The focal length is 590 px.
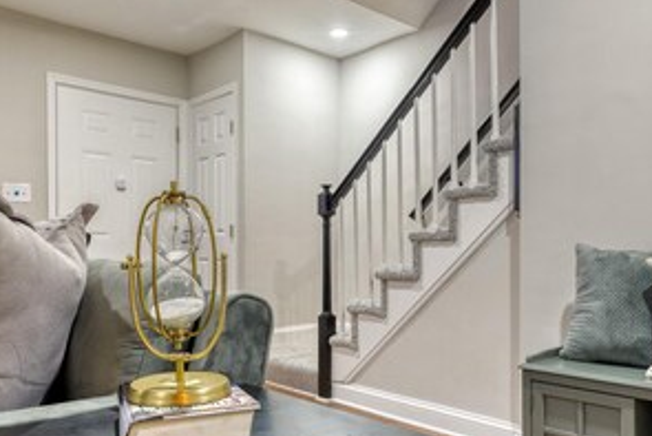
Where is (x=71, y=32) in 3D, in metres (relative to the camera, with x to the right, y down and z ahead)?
(-1.73, -1.25, 4.21)

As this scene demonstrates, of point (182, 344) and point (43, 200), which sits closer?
point (182, 344)

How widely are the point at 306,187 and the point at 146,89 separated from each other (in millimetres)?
1394

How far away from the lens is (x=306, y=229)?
176 inches

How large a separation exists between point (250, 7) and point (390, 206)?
1567mm

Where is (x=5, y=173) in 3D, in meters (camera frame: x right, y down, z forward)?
(-2.05, -0.26, 3.89)

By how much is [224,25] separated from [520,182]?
101 inches

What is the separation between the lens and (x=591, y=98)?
221 cm

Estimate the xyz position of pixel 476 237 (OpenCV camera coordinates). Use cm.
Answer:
(70, 10, 269)

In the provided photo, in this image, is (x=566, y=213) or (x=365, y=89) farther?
(x=365, y=89)

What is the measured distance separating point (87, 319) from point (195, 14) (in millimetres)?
3190

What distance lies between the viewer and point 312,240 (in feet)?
14.6

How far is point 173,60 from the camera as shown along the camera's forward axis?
4.73 metres

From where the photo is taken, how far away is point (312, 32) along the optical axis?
4290 mm

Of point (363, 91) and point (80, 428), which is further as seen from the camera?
point (363, 91)

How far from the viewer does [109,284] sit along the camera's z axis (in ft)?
3.95

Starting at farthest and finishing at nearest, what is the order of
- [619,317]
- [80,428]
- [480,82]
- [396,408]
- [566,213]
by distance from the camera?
1. [480,82]
2. [396,408]
3. [566,213]
4. [619,317]
5. [80,428]

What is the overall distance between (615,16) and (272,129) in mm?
2611

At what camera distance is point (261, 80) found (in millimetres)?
4313

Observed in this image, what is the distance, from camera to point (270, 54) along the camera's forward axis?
4.38m

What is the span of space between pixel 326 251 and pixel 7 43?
7.97ft

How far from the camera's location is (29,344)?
105 cm

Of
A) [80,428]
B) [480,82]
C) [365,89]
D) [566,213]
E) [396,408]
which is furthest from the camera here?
[365,89]
